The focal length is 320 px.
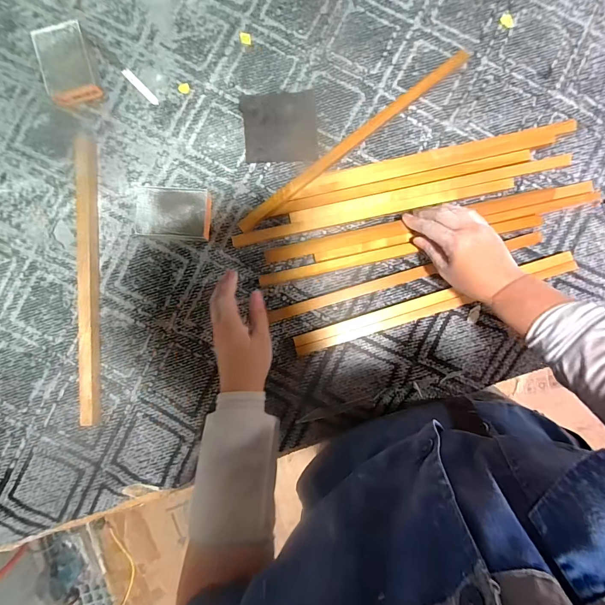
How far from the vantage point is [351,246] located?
1.522 feet

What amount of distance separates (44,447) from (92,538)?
3.741 feet

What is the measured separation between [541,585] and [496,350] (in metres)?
0.346

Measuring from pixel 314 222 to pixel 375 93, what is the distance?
8.44 inches

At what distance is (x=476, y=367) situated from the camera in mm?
445

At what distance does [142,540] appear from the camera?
1304 millimetres

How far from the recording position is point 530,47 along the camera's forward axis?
1.570 ft

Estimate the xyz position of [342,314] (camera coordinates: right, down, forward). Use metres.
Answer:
(0.058, 0.017, 0.469)

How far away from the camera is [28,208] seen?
478 mm

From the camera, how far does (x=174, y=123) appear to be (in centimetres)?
47.9

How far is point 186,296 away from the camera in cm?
47.4

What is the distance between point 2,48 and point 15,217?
0.842ft

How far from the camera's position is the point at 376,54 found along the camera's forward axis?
47.4cm

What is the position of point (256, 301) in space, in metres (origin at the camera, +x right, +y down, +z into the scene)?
(-0.059, -0.001, 0.411)

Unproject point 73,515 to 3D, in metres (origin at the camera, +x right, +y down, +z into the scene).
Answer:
(-0.331, 0.308, 0.459)

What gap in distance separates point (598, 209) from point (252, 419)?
22.65 inches

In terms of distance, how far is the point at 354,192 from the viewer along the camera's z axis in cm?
46.6

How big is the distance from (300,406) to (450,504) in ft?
0.886
